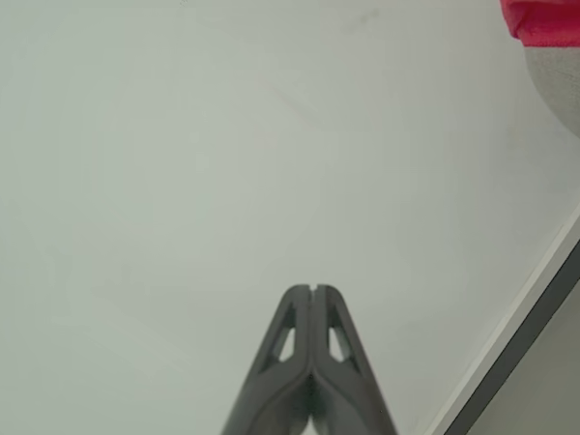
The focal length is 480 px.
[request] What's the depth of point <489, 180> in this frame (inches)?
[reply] Its depth is about 23.5 in.
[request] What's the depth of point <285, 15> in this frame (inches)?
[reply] Its depth is about 20.6 in.
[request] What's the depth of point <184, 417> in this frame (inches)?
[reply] Its depth is about 29.5 in.
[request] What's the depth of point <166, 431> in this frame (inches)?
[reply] Its depth is about 30.0 in.
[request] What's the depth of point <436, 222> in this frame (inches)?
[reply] Its depth is about 24.4 in.
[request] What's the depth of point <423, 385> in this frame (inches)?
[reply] Its depth is about 28.7 in.
